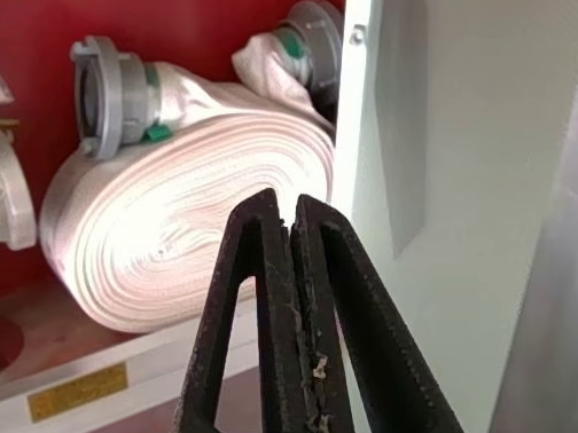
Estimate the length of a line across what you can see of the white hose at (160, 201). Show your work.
Real size ≈ 29.9 cm
Edges: (67, 286), (295, 82)
Size in the image = sqrt((295 - 67)^2 + (286 - 82)^2) = 306 px
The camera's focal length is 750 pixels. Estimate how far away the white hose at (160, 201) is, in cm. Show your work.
Depth = focal length * real size / size in the image = 750 * 29.9 / 306 = 73.3 cm
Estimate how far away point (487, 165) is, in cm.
55.3
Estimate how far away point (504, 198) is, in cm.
54.6
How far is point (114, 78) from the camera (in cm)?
64.0
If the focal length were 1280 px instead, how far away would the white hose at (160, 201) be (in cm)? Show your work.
Depth = focal length * real size / size in the image = 1280 * 29.9 / 306 = 125.1 cm
